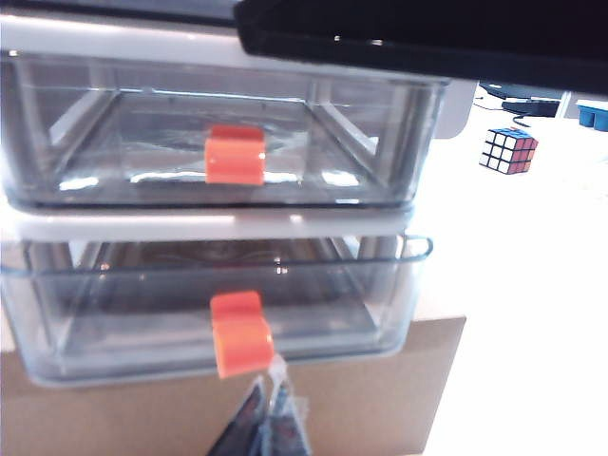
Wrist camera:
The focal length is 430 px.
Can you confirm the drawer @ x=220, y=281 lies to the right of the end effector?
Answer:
no
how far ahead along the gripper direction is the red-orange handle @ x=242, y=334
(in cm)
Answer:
5.3 centimeters
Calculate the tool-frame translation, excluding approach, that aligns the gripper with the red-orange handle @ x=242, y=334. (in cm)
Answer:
left by 1.6 centimeters and down by 2.9 centimeters
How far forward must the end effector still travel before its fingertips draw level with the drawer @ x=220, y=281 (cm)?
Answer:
6.6 centimeters
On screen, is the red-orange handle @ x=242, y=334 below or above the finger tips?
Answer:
above
